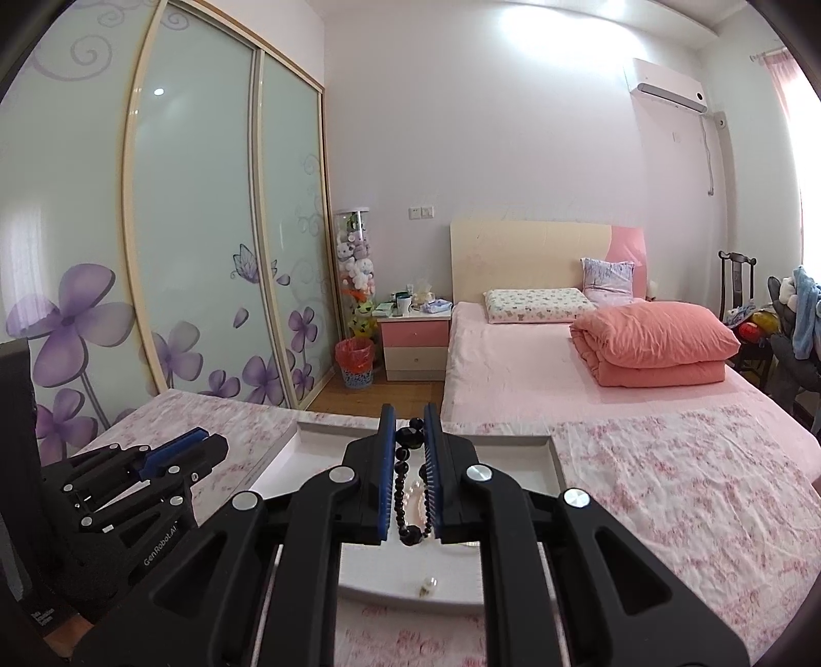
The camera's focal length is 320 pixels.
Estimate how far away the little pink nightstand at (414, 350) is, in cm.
220.2
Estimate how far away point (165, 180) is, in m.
0.821
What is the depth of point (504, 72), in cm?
167.7
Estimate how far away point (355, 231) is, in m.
2.057
